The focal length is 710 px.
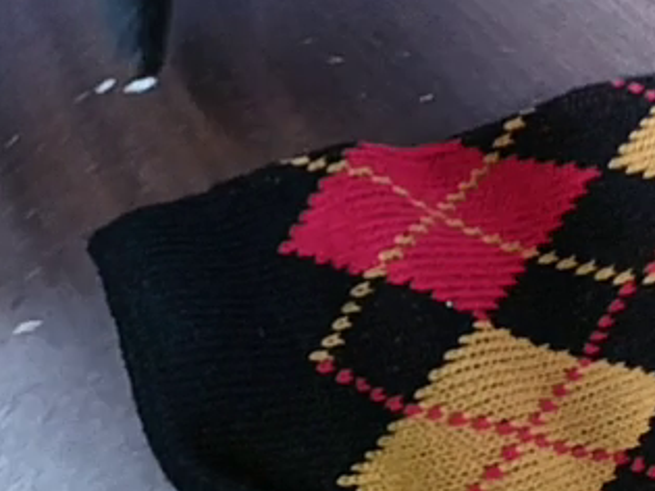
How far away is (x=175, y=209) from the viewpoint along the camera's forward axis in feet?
0.39

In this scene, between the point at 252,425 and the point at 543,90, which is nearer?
the point at 252,425

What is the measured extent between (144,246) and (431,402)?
5.3cm

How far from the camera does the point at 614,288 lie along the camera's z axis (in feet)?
0.37

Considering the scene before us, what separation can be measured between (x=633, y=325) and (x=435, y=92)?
58 mm

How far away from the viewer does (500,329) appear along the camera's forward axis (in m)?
0.11

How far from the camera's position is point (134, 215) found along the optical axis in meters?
0.12

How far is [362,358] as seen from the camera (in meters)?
0.11

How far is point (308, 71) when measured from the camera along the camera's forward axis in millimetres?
134

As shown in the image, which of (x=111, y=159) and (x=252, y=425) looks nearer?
(x=252, y=425)

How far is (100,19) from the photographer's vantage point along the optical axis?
13.7 cm

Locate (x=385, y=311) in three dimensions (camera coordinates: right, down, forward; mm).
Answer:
(9, 10, 111)

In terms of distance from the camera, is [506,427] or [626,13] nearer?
[506,427]

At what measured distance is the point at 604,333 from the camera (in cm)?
10.9

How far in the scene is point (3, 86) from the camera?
130 mm

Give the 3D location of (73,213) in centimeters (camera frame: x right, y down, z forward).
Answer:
(-4.5, -0.5, 12.1)

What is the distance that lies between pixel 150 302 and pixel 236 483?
0.105 ft

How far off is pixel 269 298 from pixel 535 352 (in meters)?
0.04

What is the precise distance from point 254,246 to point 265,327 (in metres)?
0.01

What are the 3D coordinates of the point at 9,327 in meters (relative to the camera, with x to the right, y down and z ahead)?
(-0.054, 0.015, 0.112)
